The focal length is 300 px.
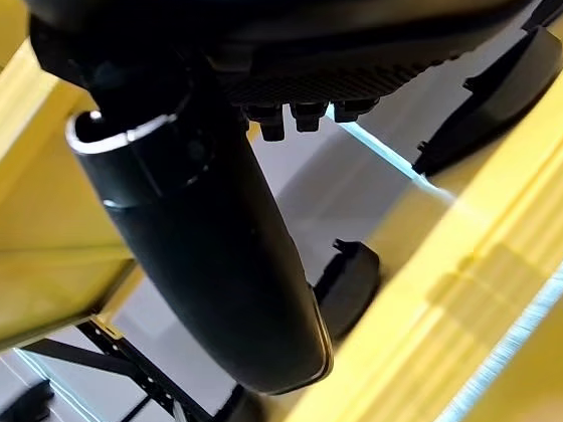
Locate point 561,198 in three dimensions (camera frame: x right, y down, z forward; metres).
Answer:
(0.180, -0.008, 0.196)

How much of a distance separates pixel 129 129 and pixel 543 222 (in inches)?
9.65

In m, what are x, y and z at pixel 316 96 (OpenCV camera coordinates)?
(0.008, -0.026, 0.068)

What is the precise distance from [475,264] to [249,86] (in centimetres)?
20.5

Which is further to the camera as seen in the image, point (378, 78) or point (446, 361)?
point (446, 361)

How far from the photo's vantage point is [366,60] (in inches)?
2.02

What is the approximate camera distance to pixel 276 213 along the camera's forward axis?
0.064 meters

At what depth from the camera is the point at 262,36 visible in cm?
4.5

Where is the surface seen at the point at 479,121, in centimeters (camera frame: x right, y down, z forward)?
(21.5, -9.8, 33.2)

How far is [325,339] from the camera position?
0.083m

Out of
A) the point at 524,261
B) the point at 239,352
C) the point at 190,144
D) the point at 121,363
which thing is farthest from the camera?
the point at 121,363

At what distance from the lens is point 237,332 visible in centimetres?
6.4

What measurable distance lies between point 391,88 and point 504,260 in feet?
0.627

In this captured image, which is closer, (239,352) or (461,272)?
(239,352)

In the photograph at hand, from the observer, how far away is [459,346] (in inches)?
7.91

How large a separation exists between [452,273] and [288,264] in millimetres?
186

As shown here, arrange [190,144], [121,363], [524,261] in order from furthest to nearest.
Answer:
1. [121,363]
2. [524,261]
3. [190,144]

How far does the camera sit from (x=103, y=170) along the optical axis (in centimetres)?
4.6

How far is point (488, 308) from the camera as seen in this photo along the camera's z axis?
200 mm

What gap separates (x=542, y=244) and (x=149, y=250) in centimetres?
23.9

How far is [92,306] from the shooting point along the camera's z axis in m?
0.696

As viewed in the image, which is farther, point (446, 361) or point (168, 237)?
point (446, 361)
